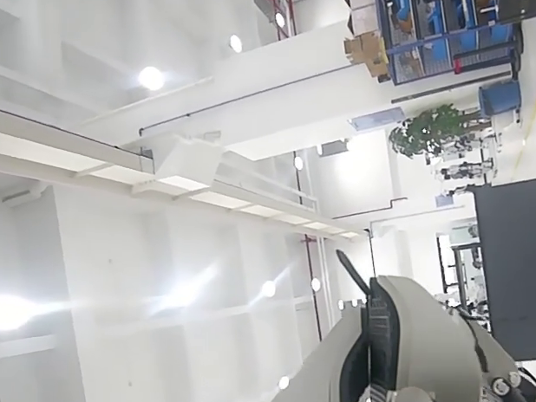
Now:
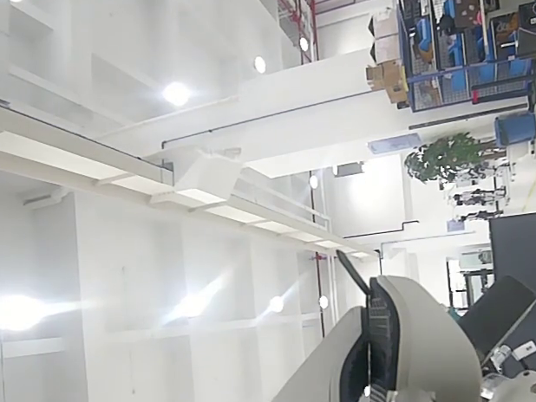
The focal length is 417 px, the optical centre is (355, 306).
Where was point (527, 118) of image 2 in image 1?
[511, 86]
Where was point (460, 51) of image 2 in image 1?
[440, 19]
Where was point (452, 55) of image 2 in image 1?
[431, 23]
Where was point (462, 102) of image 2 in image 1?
[444, 72]
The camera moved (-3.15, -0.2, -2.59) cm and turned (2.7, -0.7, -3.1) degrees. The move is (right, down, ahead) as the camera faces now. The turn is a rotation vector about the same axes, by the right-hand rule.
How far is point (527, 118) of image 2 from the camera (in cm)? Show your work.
Match in image 1: (511, 86)
Lens distortion: small
Without the rotation = (511, 86) rotated by (-2.7, 0.7, 3.1) degrees = (524, 118)
Parallax in x = 524 - 527 = -3 px, too small to triangulate
Depth ≈ 508.2 cm
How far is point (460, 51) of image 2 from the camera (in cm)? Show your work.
Match in image 1: (440, 19)
Lens distortion: too large to triangulate
Depth ≈ 428.9 cm
